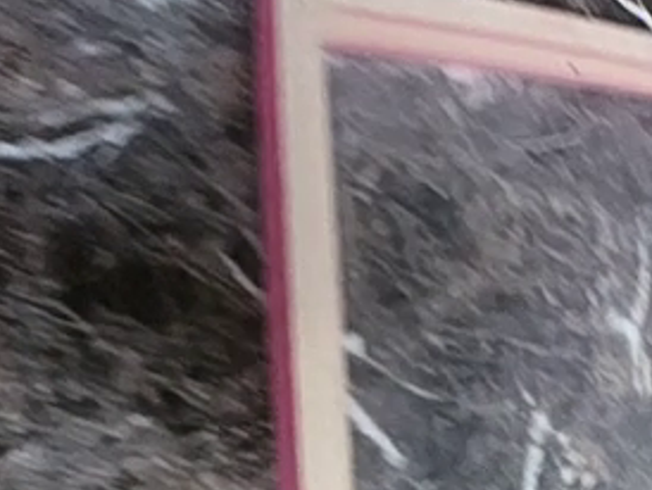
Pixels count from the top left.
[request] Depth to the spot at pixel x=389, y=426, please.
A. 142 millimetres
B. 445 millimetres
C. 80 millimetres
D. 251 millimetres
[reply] D
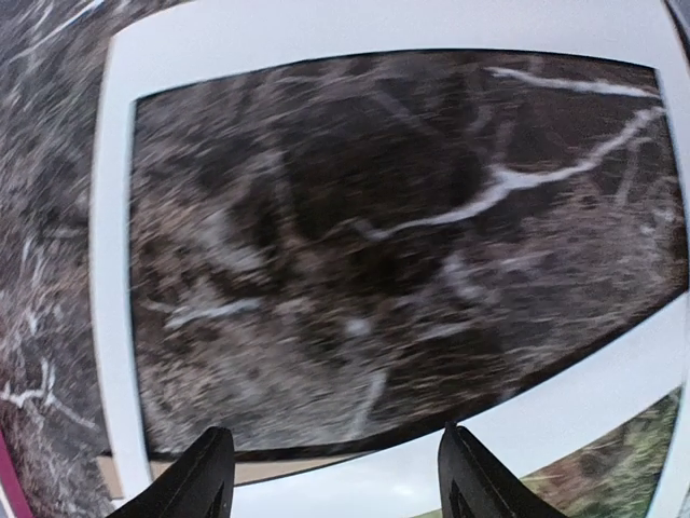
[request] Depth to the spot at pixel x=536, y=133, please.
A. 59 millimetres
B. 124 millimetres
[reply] B
